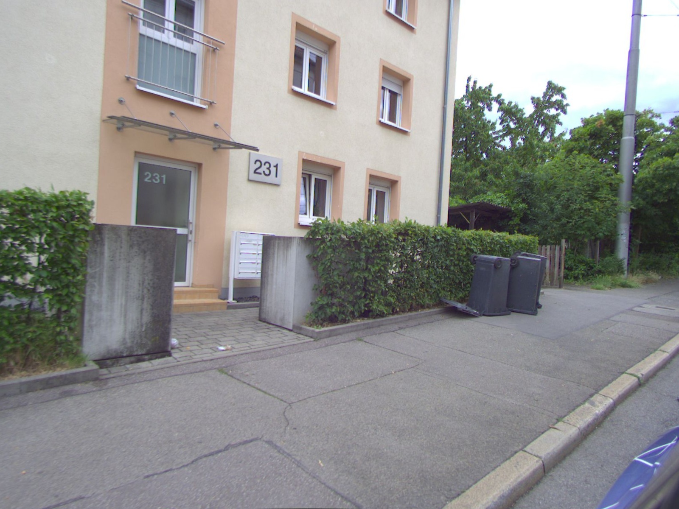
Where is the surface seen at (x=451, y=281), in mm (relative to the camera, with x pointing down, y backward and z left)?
(474, -7924, -2037)

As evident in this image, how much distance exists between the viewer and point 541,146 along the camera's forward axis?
62.0ft

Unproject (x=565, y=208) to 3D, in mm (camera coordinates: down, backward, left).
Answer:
(-1481, -14731, -7572)

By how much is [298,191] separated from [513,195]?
1039cm

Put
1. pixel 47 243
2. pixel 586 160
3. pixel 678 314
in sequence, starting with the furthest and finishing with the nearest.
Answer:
pixel 586 160, pixel 678 314, pixel 47 243

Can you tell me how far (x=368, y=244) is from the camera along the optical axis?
6326 mm

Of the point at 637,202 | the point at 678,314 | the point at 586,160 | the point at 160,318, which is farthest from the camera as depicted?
the point at 586,160

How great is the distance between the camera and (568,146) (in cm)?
1638

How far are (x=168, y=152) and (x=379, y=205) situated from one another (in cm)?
606

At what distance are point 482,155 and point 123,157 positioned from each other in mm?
21735

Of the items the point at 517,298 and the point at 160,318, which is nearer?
the point at 160,318

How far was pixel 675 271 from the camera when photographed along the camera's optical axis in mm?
18264

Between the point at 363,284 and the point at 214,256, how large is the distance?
2802mm

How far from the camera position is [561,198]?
14604 millimetres

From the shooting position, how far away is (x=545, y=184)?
1568cm

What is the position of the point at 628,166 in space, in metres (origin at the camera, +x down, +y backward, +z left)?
(-2.93, -15.26, -9.93)

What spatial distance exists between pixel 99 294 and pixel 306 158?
586cm

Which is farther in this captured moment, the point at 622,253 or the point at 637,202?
the point at 622,253

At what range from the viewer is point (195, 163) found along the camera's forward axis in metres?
7.24

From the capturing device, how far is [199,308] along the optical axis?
667 centimetres

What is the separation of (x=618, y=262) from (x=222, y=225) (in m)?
13.1

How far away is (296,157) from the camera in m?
8.60

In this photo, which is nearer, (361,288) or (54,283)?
(54,283)
